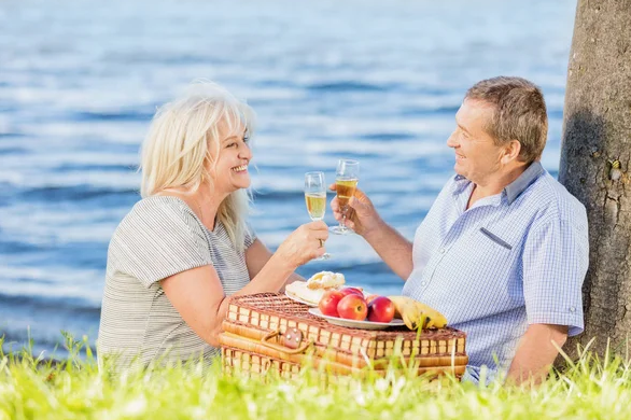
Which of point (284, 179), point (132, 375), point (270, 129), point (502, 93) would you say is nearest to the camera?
point (132, 375)

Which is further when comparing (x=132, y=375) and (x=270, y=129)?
(x=270, y=129)

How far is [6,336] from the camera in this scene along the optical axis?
1750 centimetres

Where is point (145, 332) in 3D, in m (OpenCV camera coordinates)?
(-0.77, 0.56, 9.23)

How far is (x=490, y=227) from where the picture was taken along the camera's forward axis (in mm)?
8864

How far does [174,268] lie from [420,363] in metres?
1.89

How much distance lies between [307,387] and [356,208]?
11.0 feet

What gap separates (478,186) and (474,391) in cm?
280

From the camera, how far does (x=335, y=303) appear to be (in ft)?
24.8

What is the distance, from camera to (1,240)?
23962 mm

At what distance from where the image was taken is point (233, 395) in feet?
21.0

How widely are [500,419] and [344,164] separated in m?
3.34

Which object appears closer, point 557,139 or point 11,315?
point 11,315

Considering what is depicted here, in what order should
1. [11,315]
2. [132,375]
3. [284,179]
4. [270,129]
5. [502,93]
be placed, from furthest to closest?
[270,129] > [284,179] > [11,315] > [502,93] > [132,375]

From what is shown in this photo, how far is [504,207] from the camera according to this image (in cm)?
888

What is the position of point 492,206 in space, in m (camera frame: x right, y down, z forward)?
(0.78, -0.02, 8.96)

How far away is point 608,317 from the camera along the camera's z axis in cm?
903

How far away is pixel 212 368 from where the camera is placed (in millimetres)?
7728

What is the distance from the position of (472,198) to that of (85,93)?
34345mm

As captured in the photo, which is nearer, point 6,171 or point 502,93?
point 502,93

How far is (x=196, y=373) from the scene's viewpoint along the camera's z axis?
716cm

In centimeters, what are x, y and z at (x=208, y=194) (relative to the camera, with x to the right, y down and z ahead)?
(-50, -7, 958)

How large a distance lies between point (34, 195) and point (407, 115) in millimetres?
11672
